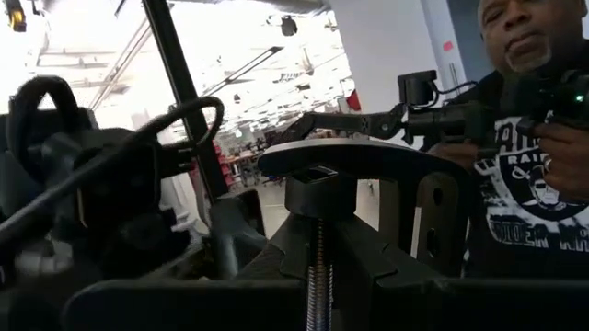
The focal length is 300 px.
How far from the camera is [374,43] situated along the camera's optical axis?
331.9 centimetres

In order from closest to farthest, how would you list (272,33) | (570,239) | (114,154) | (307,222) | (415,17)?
(307,222)
(114,154)
(570,239)
(415,17)
(272,33)

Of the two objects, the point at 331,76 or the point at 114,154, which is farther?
the point at 331,76

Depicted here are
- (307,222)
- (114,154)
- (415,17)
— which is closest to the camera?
(307,222)

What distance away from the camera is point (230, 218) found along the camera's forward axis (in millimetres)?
187

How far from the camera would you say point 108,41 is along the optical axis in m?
3.614

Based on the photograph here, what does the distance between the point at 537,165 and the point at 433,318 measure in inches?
29.69

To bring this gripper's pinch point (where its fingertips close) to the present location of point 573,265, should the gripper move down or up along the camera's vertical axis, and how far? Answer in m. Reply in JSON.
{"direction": "down", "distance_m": 0.177}

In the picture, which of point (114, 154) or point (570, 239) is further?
point (570, 239)

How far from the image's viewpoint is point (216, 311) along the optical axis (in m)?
0.036

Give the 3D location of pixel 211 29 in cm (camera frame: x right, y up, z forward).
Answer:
(-114.1, 185.1, 397.1)

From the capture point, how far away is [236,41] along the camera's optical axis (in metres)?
4.289

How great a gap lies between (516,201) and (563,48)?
32.0 centimetres

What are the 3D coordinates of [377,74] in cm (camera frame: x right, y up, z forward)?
(92.1, 106.4, 336.6)

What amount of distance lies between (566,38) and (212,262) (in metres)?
0.659

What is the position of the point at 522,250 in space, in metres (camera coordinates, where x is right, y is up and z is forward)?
(0.505, -0.185, 0.659)

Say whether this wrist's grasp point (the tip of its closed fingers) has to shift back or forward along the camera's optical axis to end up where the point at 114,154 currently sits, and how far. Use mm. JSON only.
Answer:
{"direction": "forward", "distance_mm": 59}

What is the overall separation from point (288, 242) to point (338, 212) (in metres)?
0.023

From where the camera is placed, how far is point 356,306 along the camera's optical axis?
0.069 m

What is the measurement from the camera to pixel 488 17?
1.787 ft

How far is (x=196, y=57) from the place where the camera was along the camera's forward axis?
4151 millimetres

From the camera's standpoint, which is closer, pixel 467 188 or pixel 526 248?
pixel 467 188

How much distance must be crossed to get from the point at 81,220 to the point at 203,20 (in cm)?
421.1

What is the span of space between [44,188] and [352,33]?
3.749 meters

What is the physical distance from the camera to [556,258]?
0.612 metres

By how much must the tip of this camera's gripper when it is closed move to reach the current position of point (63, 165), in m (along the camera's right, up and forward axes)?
(-0.145, 0.020, 0.061)

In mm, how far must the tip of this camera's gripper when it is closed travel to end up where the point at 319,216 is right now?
19
